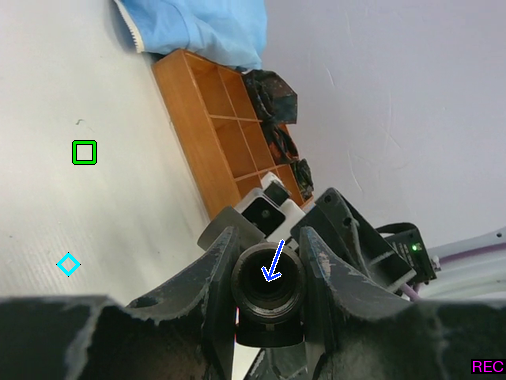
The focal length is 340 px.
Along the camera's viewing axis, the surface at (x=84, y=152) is 29.9 cm out.
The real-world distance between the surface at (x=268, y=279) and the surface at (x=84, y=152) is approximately 24.2 cm.
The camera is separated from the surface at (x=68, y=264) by 25.1 cm.
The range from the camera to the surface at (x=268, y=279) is 11.8 cm.
